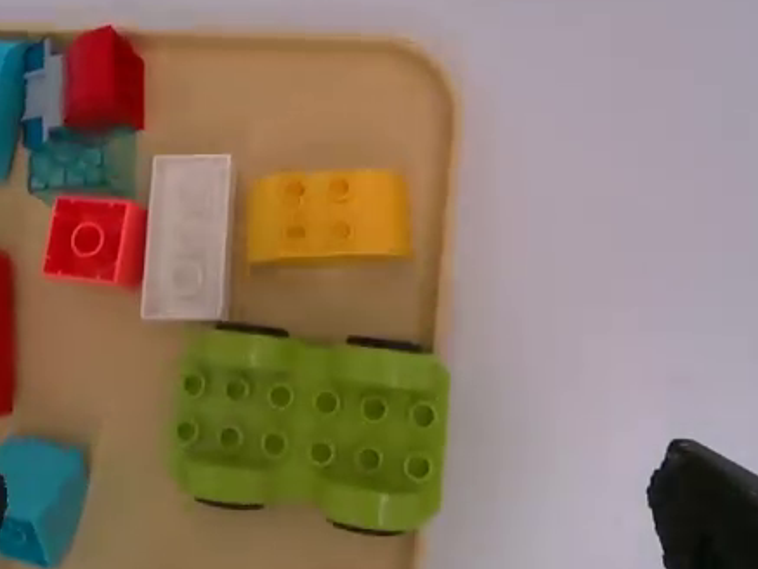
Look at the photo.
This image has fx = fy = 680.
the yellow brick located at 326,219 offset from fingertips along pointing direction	0.15 meters
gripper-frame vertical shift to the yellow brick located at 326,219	0.03 meters down
